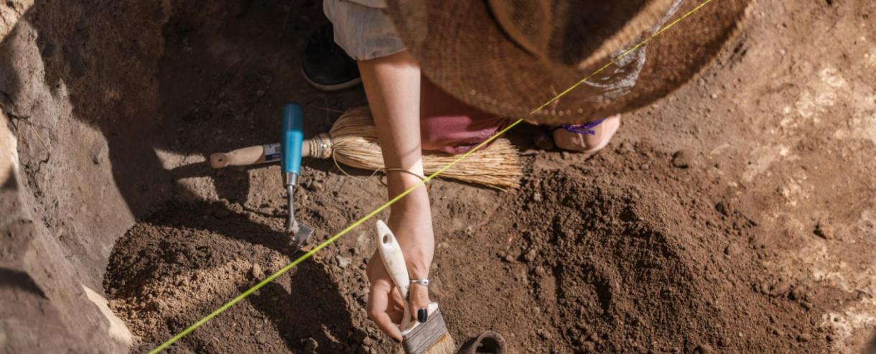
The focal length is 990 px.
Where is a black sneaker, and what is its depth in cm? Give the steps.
Position in the image: (329, 62)
Edges: (311, 33), (343, 88)
Size in the image = sqrt((343 - 311)^2 + (88 - 33)^2) = 64 px
Physical size ≈ 10.5 cm
Depth = focal length * physical size / size in the image = 990 * 10.5 / 64 = 162.4 cm
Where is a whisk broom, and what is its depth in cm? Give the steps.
Position in the image: (368, 154)
Edges: (210, 156), (518, 164)
Size in the image = sqrt((518 - 210)^2 + (164 - 156)^2) = 308 px
Physical size ≈ 48.3 cm
Depth = focal length * physical size / size in the image = 990 * 48.3 / 308 = 155.2 cm
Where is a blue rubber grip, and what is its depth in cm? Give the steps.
Position in the image: (291, 138)
Edges: (290, 171), (294, 103)
Size in the image = sqrt((294 - 290)^2 + (171 - 103)^2) = 68 px
Physical size ≈ 10.2 cm
Depth = focal length * physical size / size in the image = 990 * 10.2 / 68 = 148.5 cm
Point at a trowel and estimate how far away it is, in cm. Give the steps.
Position in the image: (294, 170)
Edges: (290, 103), (297, 249)
Size in the image = sqrt((297 - 290)^2 + (249 - 103)^2) = 146 px
Physical size ≈ 21.7 cm
Depth = focal length * physical size / size in the image = 990 * 21.7 / 146 = 147.1 cm
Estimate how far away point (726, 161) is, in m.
1.556
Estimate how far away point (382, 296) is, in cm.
129.4
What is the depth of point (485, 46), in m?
1.142
